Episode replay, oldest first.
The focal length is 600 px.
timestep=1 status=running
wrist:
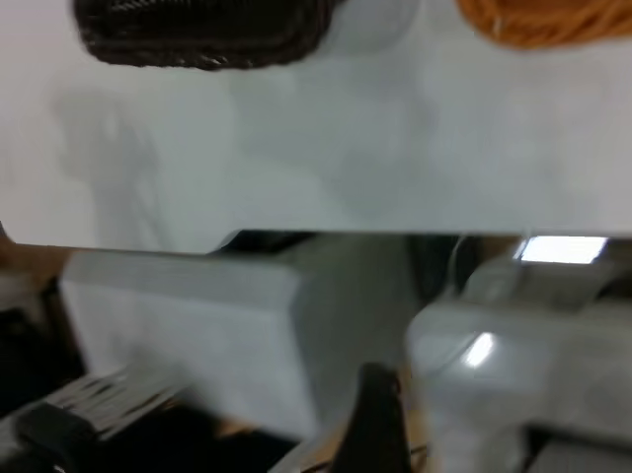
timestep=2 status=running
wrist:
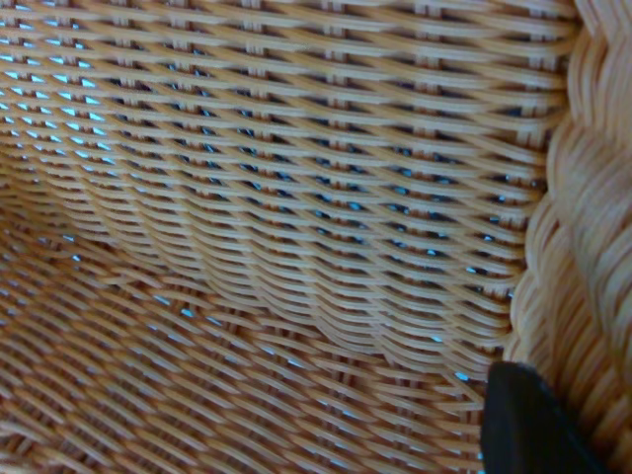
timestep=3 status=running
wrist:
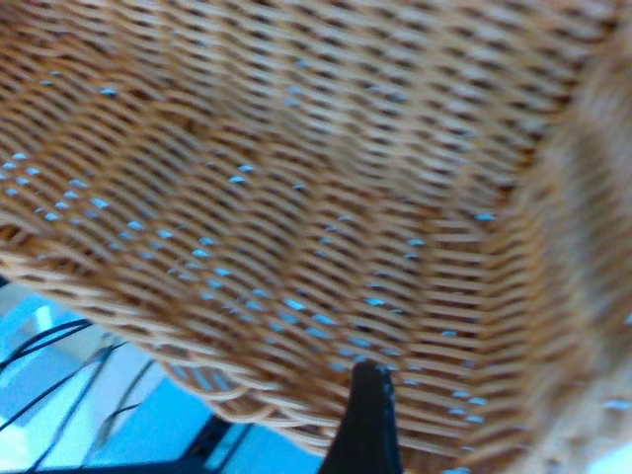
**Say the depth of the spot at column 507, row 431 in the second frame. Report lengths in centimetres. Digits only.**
9.9

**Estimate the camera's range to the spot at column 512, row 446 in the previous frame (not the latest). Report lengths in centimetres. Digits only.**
9.4

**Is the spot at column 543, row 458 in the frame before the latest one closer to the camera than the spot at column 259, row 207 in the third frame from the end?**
Yes

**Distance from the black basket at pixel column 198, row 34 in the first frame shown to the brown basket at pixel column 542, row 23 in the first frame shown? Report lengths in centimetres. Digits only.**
25.3

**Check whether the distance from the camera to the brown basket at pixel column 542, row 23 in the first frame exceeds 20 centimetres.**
Yes

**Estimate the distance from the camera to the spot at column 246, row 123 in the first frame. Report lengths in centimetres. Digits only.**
48.2

